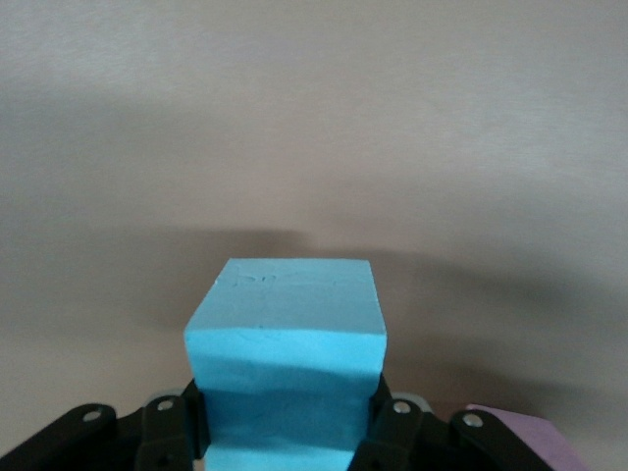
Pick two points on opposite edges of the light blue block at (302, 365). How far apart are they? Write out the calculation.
Physical size ≈ 5.9 cm
Edge pixels: (191, 365), (382, 365)
Size in pixels = 382 - 191 = 191 px
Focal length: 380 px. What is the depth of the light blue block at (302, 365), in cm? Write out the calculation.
Depth = focal length × physical size / size in pixels = 380 × 5.9 / 191 = 11.7 cm
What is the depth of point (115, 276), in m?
0.230
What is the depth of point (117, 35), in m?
0.193
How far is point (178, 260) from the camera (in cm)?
22.9
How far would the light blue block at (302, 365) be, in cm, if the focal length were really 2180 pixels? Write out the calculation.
Depth = focal length × physical size / size in pixels = 2180 × 5.9 / 191 = 67.3 cm
